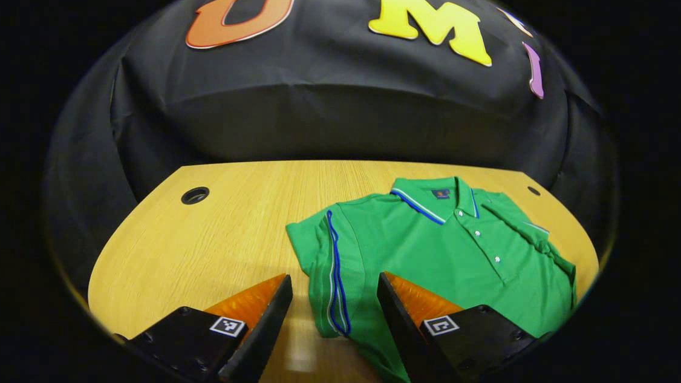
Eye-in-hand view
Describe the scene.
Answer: A green polo shirt with blue and white trim lies on a light wooden table. Black fabric hangs behind it with colourful letters attached. Two gripper fingers with orange parts and black-and-white square markers reach in from the bottom.
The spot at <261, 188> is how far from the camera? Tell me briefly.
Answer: About 27.5 centimetres.
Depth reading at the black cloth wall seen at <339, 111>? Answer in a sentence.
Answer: It's about 33.6 centimetres away.
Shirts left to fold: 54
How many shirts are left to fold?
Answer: There are 54 shirts left to fold.
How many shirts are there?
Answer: There is one shirt.
